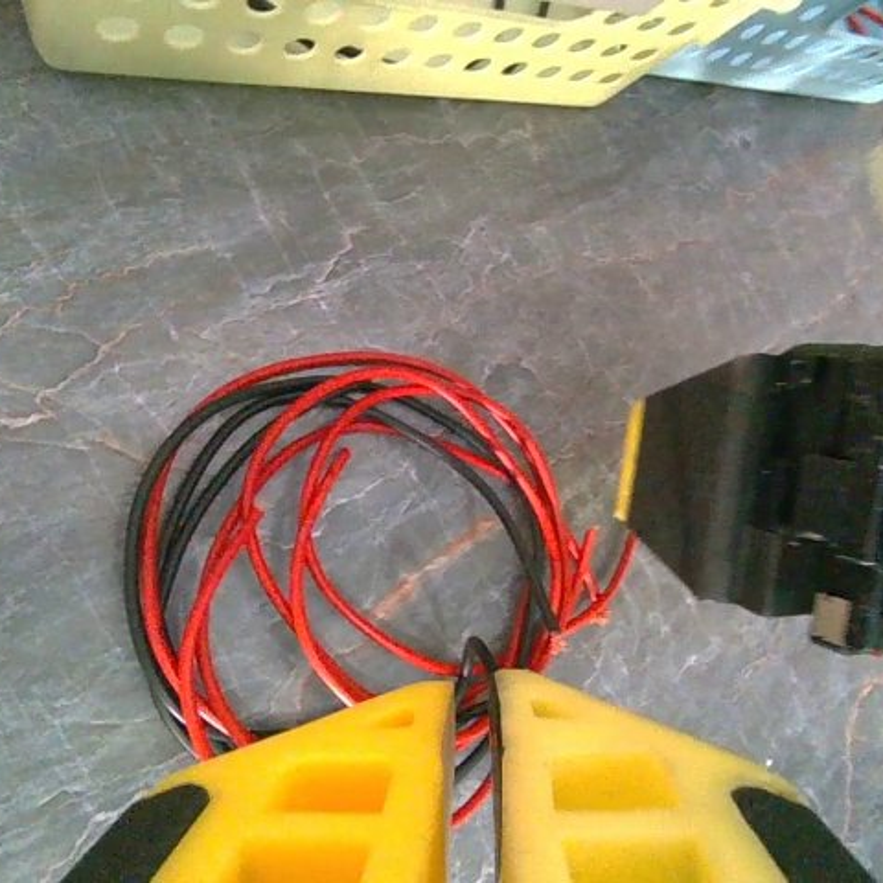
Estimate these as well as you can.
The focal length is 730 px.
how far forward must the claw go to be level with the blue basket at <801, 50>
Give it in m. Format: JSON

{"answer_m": 0.265}

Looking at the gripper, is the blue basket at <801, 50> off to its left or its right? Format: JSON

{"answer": "right"}

